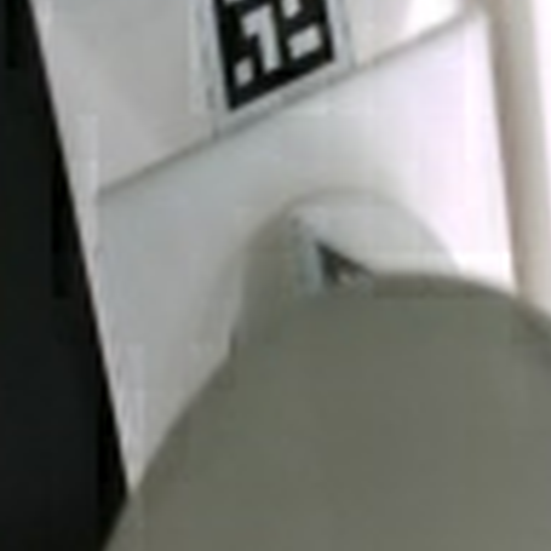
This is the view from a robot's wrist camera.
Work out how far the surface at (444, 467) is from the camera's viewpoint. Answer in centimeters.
~6.8 centimeters
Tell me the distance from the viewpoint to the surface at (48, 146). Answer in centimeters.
~18.6 centimeters
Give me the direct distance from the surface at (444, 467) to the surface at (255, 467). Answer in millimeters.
~14 millimeters
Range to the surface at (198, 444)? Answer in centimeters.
~7.0 centimeters
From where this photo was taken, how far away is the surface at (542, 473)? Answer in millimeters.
~67 millimeters
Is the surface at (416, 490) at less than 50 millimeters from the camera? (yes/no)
no
